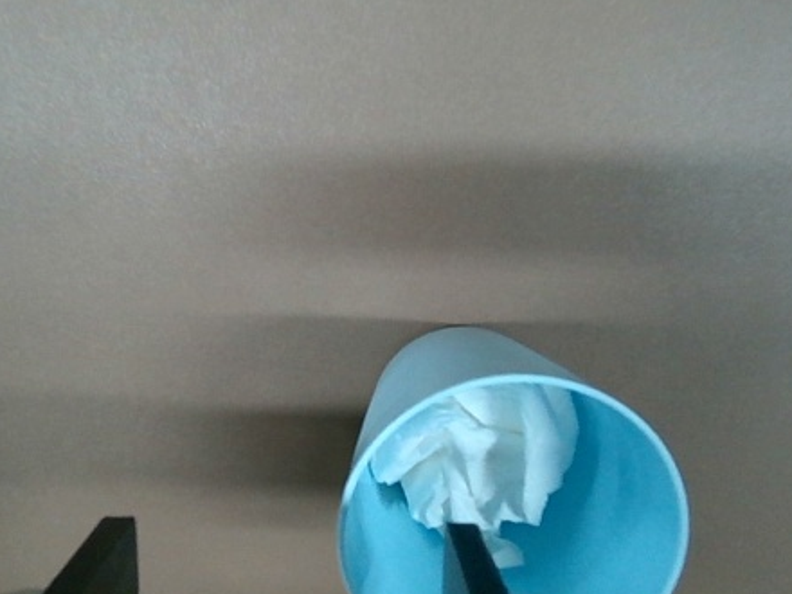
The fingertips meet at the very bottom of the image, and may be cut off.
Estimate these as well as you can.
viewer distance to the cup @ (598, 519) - 7 inches
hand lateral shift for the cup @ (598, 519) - Right by 3 inches
